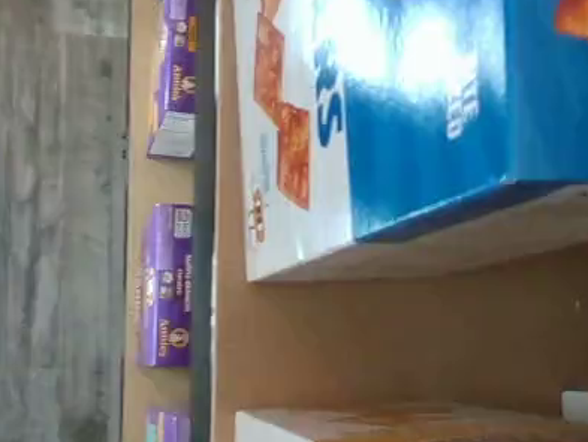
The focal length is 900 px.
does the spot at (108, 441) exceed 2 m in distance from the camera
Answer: No
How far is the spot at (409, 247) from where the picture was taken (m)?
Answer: 0.213 m
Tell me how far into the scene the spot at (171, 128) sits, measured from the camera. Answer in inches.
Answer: 33.8 in
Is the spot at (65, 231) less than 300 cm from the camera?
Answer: Yes
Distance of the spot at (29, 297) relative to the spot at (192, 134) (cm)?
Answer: 28.4 cm
